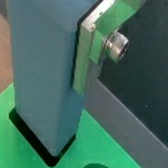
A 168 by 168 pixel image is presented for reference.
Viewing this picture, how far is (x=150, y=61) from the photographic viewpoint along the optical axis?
268 millimetres

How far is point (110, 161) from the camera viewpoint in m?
0.199

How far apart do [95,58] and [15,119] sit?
11.4 centimetres

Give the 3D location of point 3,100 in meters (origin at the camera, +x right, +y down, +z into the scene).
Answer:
(-0.071, 0.011, 0.197)

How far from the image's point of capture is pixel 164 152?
0.279 m

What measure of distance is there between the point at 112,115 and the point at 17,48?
16.3 cm

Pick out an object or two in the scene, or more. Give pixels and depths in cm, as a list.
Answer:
- tall slate-blue rectangular block (48,40): 12.3 cm

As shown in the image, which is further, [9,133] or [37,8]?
[9,133]

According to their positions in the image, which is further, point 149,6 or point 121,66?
point 121,66

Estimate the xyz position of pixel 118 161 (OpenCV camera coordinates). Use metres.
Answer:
(0.028, 0.048, 0.200)

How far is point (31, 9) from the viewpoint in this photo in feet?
0.390

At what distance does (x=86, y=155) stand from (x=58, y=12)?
0.109m

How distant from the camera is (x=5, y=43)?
0.965 feet

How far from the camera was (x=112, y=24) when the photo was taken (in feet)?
0.359

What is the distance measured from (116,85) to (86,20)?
0.187 m

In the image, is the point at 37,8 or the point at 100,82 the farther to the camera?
the point at 100,82

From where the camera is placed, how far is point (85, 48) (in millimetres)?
117

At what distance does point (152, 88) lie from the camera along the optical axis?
0.901ft
